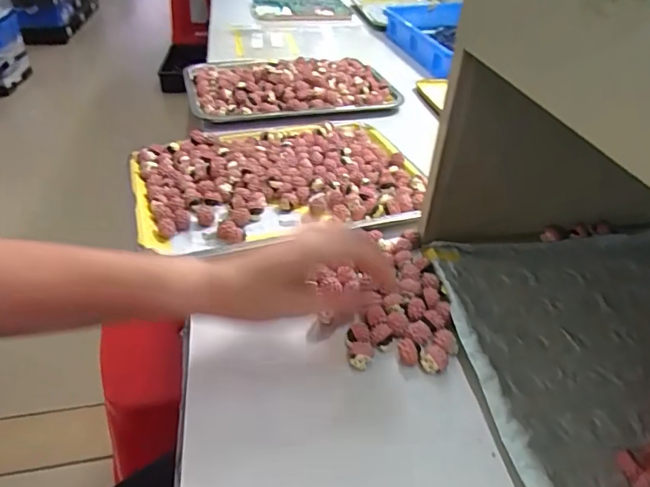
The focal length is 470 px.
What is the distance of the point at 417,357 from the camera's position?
38.5cm

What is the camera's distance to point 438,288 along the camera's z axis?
1.472 ft

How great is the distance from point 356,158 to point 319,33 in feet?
3.328

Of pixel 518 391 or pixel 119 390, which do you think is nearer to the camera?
pixel 518 391

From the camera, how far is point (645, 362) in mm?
394

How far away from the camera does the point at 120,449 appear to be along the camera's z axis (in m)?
0.765

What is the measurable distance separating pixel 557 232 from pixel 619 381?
0.620 feet

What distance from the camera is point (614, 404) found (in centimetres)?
35.8

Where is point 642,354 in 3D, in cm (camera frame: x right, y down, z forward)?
(27.0, 9.4, 40.2)

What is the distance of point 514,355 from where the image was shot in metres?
0.383

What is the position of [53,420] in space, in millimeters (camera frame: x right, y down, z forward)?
(-693, 452, 1207)

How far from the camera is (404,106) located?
0.832 metres

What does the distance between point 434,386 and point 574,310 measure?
160 mm

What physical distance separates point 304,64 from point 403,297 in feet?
2.355

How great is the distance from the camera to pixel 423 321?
16.27 inches

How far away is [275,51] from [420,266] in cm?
91.4

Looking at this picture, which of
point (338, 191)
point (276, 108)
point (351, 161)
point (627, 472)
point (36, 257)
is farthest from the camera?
point (276, 108)

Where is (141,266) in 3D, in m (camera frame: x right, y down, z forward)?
(-0.136, 0.017, 0.351)

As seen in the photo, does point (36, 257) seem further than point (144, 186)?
No

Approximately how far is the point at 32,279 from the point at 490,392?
1.151ft

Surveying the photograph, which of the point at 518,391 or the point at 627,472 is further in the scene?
the point at 518,391

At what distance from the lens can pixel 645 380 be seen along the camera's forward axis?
379mm

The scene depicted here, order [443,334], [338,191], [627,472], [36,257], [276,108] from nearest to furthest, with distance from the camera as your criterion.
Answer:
1. [627,472]
2. [36,257]
3. [443,334]
4. [338,191]
5. [276,108]
